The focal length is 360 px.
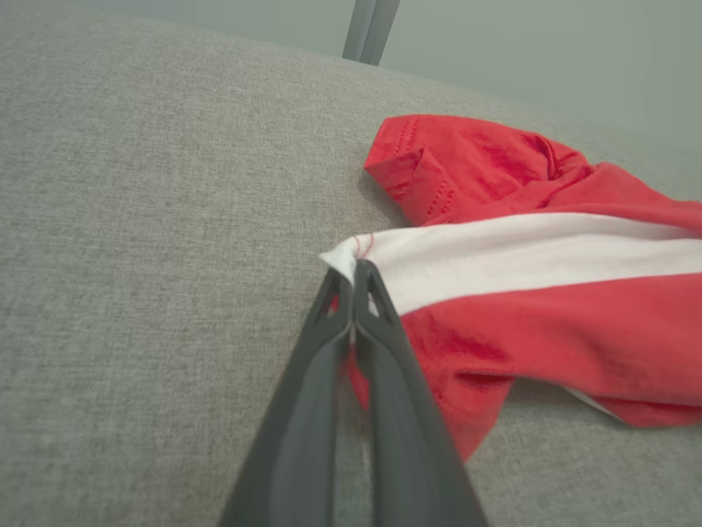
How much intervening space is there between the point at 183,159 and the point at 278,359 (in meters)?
0.099

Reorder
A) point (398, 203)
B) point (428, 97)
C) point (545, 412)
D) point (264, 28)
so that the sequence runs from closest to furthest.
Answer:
point (545, 412), point (398, 203), point (428, 97), point (264, 28)

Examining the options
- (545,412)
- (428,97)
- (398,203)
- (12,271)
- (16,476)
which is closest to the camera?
(16,476)

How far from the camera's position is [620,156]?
0.306m

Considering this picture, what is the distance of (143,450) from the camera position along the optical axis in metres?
0.089

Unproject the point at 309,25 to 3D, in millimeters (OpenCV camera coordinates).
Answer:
(-62, -368, 529)

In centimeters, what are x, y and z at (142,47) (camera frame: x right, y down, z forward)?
(-12.7, -13.3, 20.7)

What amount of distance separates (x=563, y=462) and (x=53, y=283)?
6.74 inches

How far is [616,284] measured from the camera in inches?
5.01

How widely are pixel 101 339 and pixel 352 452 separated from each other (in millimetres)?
79

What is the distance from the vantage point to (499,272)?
0.121m

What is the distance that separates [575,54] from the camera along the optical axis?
638mm

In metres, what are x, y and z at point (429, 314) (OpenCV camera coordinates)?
(0.024, 0.015, 0.108)

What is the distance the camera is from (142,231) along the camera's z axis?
0.407 ft

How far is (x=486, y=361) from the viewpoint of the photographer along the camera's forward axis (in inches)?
4.19

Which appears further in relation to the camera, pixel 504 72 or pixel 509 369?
pixel 504 72

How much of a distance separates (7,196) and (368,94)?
0.671 ft

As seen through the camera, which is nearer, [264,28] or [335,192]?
[335,192]

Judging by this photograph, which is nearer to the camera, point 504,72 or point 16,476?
point 16,476

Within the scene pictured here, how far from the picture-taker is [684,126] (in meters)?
0.806

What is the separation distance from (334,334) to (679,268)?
0.479ft

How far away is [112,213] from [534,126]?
0.992ft

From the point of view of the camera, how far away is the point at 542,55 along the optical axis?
0.632 metres
